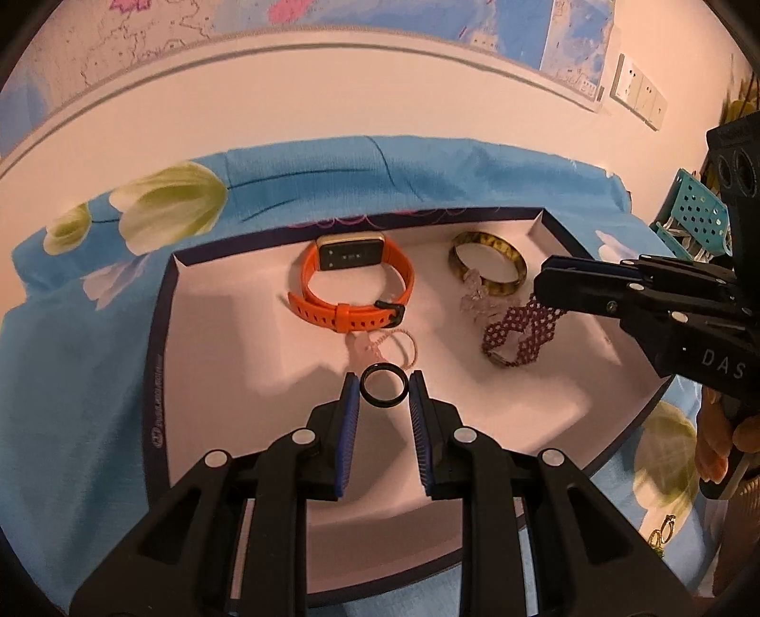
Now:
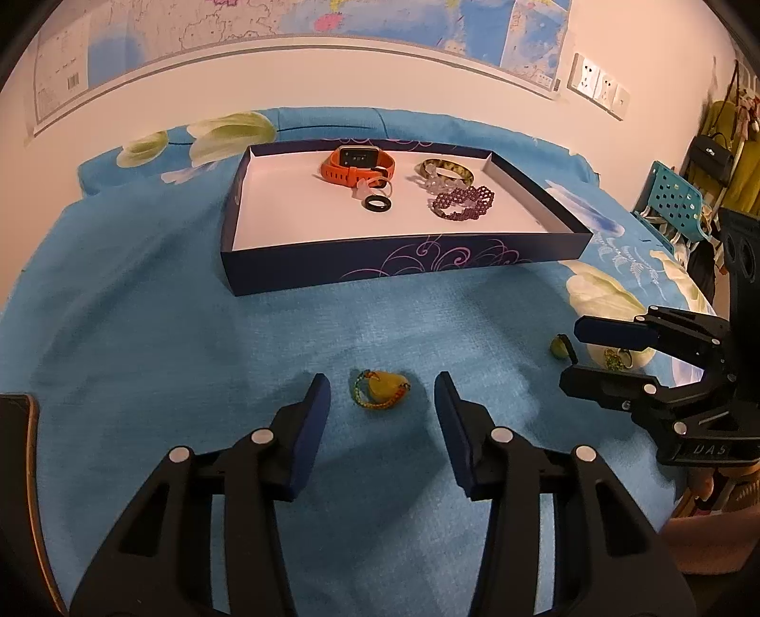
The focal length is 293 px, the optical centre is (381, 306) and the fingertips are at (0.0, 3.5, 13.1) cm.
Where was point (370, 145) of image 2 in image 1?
[368, 230]
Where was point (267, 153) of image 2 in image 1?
[203, 259]
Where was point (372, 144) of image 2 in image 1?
[372, 227]
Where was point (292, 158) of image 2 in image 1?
[244, 262]
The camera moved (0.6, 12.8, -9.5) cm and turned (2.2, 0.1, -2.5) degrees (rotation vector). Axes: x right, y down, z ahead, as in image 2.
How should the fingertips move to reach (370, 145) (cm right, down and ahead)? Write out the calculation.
In image 1: (368, 230)
Lens distortion: too large to triangulate
Depth by eye: about 28.3 cm
Right of the camera: about -1.3 cm
Down from the camera: about -17.5 cm
From the fingertips = (right, down, depth) - fingertips = (-1.3, -17.5, 28.3) - (0.0, 3.5, 13.1) = (-1.3, -21.0, 15.2) cm
Between the fingers? no
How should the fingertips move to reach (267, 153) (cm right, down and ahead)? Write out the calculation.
In image 1: (203, 259)
Lens distortion: too large to triangulate
Depth by eye: about 25.3 cm
Right of the camera: about -11.7 cm
Down from the camera: about -15.7 cm
From the fingertips = (right, down, depth) - fingertips = (-11.7, -15.7, 25.3) - (0.0, 3.5, 13.1) = (-11.7, -19.2, 12.2) cm
Between the fingers? no
